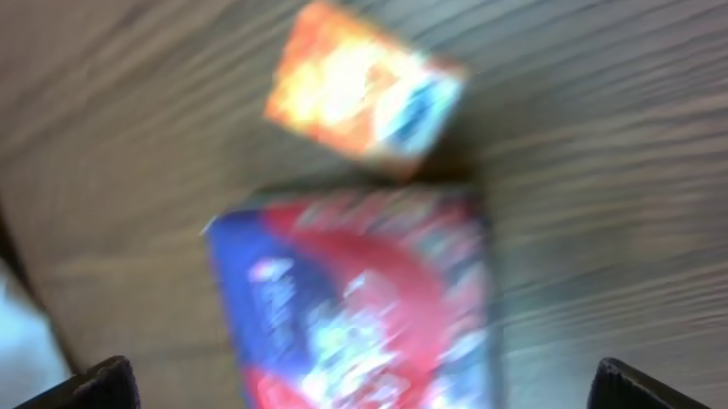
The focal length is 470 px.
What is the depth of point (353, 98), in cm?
21.0
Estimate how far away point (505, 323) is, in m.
0.25
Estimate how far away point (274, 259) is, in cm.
19.8
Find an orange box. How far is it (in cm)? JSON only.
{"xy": [366, 94], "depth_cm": 20.8}
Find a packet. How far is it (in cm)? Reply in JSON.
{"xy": [350, 266], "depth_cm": 18.9}
